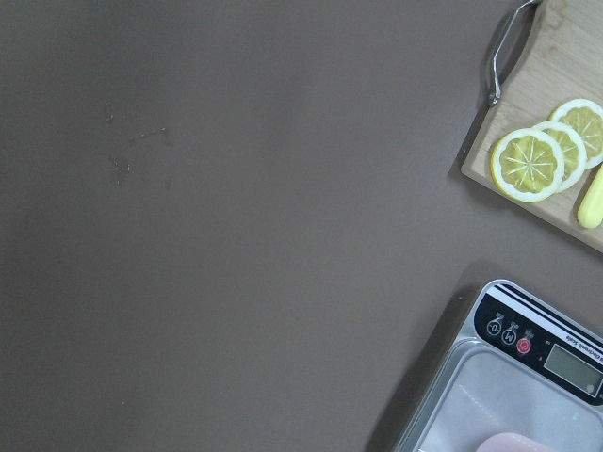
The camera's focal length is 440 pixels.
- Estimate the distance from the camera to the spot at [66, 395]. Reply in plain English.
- The z-distance from the camera to the spot at [66, 395] is 319 mm.
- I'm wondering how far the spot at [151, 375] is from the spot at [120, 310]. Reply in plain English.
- The Euclidean distance from the spot at [120, 310] to the spot at [151, 375] measures 54 mm.
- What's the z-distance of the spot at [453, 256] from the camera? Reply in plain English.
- The distance between the lens and the spot at [453, 256] is 362 mm.
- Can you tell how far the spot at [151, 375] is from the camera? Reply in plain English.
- The depth of the spot at [151, 375] is 327 mm.
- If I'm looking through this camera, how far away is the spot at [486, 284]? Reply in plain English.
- From the lens, the spot at [486, 284] is about 344 mm away.
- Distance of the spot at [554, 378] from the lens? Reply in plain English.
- Seen from the camera, the spot at [554, 378] lies at a depth of 349 mm.
